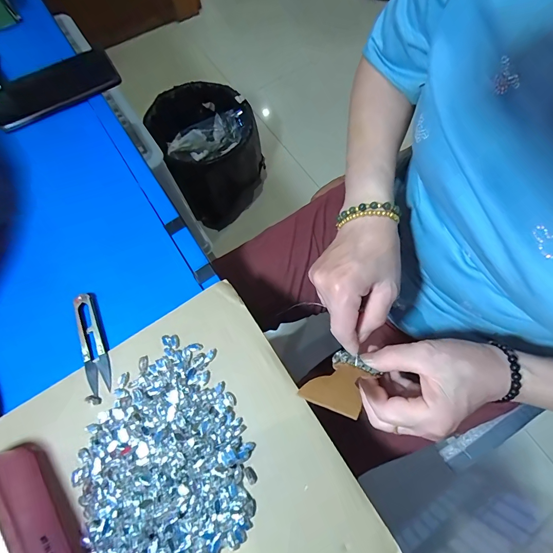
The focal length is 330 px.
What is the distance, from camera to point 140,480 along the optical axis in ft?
0.928

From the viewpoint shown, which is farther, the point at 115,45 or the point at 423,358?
the point at 115,45

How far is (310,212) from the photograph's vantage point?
1.508ft

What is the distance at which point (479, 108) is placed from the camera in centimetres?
19.6

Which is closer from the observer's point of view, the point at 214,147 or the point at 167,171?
the point at 167,171

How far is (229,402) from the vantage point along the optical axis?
1.031 feet

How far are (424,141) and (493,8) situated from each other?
0.083 m

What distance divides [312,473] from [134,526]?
150 millimetres

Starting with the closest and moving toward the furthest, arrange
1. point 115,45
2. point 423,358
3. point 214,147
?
point 423,358 < point 214,147 < point 115,45

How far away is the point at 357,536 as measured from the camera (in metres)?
0.280

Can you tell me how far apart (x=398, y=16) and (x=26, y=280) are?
499mm

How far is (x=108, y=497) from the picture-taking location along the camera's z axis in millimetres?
286

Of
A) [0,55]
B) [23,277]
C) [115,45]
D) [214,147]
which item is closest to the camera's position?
[23,277]

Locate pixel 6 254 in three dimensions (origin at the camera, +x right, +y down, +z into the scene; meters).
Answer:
(-0.334, -0.029, 0.418)

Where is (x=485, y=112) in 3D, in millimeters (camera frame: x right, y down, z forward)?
(130, -102, 192)

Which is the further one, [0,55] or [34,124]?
[0,55]

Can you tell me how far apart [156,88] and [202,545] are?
62.79 inches

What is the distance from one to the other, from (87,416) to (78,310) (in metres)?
0.104

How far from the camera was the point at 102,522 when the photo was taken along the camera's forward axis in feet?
0.922

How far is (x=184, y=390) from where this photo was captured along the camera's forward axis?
0.315 m

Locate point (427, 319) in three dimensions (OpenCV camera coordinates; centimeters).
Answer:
(16.9, 4.8, 35.8)

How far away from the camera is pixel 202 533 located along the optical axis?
28.1 centimetres

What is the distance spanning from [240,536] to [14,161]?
503 millimetres
